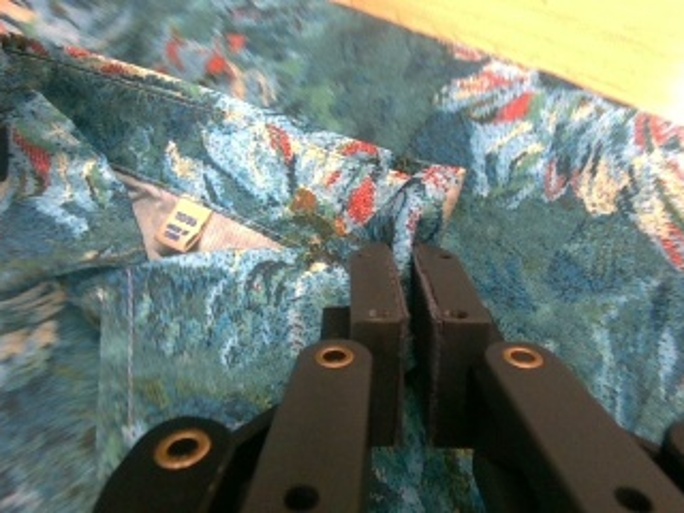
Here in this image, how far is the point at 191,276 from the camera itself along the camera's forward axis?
0.108 meters

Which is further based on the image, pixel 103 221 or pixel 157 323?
pixel 103 221

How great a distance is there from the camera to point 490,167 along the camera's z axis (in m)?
0.147

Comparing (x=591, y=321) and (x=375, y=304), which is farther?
(x=591, y=321)

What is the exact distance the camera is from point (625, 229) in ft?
0.421

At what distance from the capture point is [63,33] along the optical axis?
0.197m

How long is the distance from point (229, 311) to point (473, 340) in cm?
5.2

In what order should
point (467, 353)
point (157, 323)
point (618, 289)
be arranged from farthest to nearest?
point (618, 289), point (157, 323), point (467, 353)

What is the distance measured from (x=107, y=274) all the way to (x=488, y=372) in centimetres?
9.4

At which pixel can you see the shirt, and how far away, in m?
(591, 214), 0.133 m

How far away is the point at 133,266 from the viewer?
0.379ft

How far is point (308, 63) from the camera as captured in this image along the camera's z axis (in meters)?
0.176

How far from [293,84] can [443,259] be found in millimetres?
110

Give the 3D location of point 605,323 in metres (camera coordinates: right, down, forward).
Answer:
(0.070, 0.018, 0.120)

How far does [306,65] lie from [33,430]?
14.5 centimetres

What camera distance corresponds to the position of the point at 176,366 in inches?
3.80

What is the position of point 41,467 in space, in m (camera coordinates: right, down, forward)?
(-0.072, 0.050, 0.113)

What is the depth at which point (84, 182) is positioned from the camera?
0.451ft
